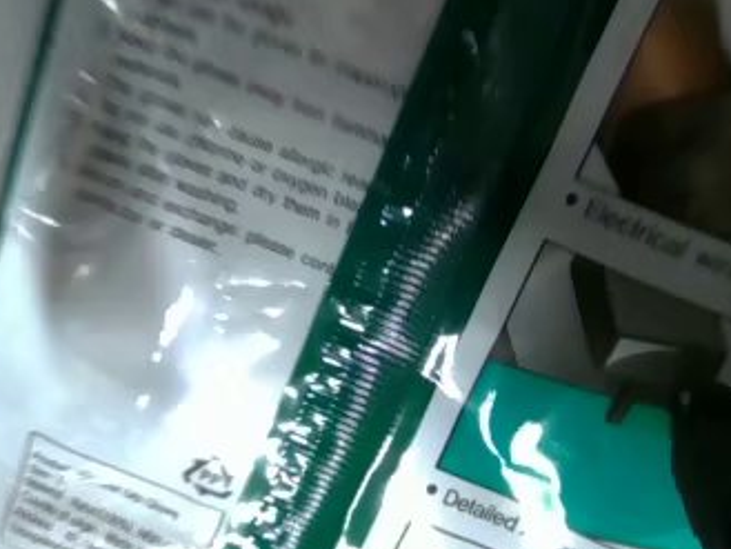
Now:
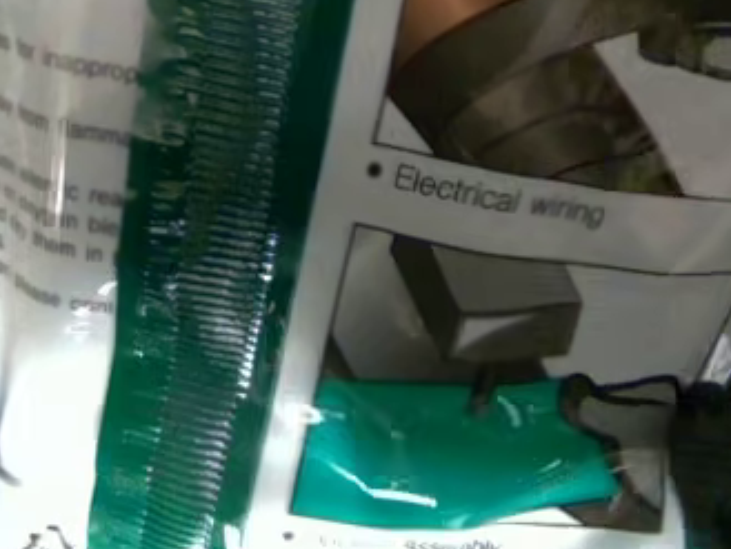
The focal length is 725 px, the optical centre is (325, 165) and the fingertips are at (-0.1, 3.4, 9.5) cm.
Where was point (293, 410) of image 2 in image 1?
[460, 381]
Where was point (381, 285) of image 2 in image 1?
[556, 294]
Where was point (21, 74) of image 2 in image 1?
[304, 76]
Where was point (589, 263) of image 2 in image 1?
out of view
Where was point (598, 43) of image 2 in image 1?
out of view
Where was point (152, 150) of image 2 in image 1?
[400, 151]
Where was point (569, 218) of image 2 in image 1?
[729, 276]
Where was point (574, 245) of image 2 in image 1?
[729, 300]
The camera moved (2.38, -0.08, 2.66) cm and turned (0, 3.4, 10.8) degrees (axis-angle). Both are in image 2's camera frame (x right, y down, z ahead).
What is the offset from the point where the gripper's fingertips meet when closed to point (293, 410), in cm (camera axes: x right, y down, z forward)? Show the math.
In image 1: (460, 381)
Lens distortion: small
With the camera's turn undone = (460, 381) rotated by (0, -3.4, -10.8) degrees = (454, 354)
Disparity in x = 454 − 293 = 161 px
Pixels from centre = 454 − 325 = 129 px
Depth = (focal length × move right − pixels from centre × move ahead) / disparity = (725 × 2.38 − 129 × 2.66) / 161 = (1725.5 − 343.14) / 161 = 1382.36 / 161 = 8.6 cm
Right of the camera = (x − centre x) × depth / focal length = (293 − 325) × 8.6 / 725 = -0.4 cm
Down from the camera = (y − centre y) × depth / focal length = (410 − 165) × 8.6 / 725 = 2.9 cm
From the fingertips = (right, down, depth) − fingertips = (-0.4, 2.9, 8.6) − (-0.1, 3.4, 9.5) = (-0.3, -0.5, -0.9) cm
Between the fingers? yes
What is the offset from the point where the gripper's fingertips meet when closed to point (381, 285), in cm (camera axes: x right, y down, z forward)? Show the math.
In image 1: (556, 294)
Lens distortion: small
With the camera's turn undone = (556, 294) rotated by (0, -3.4, -10.8) degrees = (529, 251)
Disparity in x = 529 − 381 = 148 px
Pixels from centre = 529 − 325 = 204 px
Depth = (focal length × move right − pixels from centre × move ahead) / disparity = (725 × 2.38 − 204 × 2.66) / 148 = (1725.5 − 542.64) / 148 = 1182.86 / 148 = 8.0 cm
Right of the camera = (x − centre x) × depth / focal length = (381 − 325) × 8.0 / 725 = 0.6 cm
Down from the camera = (y − centre y) × depth / focal length = (285 − 165) × 8.0 / 725 = 1.3 cm
From the fingertips = (right, down, depth) − fingertips = (0.6, 1.3, 8.0) − (-0.1, 3.4, 9.5) = (0.7, -2.1, -1.5) cm
Between the fingers? no
